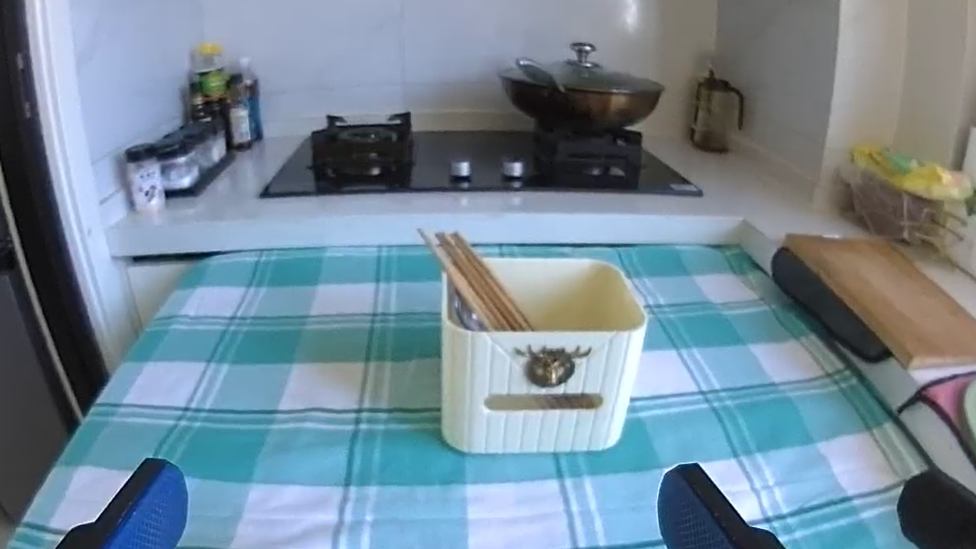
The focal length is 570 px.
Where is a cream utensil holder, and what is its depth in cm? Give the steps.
Position in the image: (553, 387)
Edge pixels: (442, 355), (640, 355)
Apparent size = 640 - 442 = 198 px
True size: about 15.2 cm
Depth = focal length * true size / apparent size = 570 * 15.2 / 198 = 43.8 cm
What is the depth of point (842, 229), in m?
0.747
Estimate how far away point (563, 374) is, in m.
0.416
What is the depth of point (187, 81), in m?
1.089
